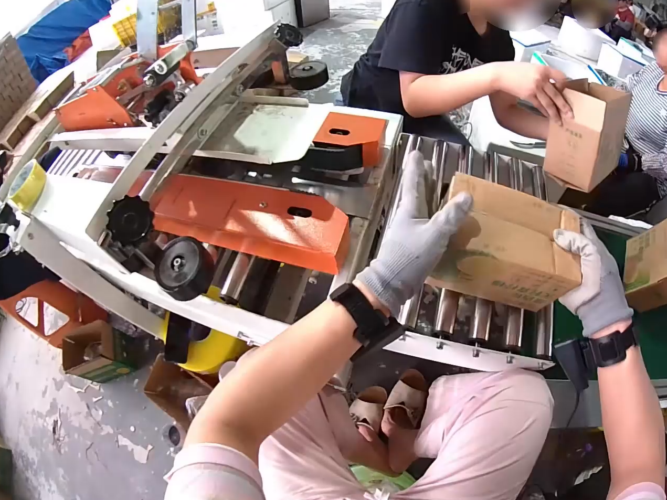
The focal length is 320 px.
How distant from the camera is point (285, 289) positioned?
1.998 ft

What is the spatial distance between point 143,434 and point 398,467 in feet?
2.945

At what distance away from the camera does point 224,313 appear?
18.57 inches

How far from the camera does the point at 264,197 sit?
48.5cm

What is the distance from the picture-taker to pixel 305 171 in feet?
2.056

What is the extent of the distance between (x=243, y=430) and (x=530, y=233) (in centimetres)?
36.5

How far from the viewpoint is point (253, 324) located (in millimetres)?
468

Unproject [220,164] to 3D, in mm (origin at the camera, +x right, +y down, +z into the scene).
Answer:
(-231, -173, 612)

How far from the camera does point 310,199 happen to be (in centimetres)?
47.0

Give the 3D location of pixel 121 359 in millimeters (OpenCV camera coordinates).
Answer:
(-766, 376, 923)

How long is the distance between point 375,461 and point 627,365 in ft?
1.885

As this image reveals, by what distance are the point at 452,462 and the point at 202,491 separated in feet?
1.274

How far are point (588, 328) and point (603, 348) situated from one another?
0.034m

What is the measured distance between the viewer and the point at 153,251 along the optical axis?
384mm

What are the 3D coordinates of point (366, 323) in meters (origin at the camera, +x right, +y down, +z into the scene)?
(0.030, 0.069, 0.299)

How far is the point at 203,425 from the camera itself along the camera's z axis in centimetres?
24.2

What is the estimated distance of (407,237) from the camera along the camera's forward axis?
305 millimetres

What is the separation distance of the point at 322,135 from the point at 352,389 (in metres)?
0.686
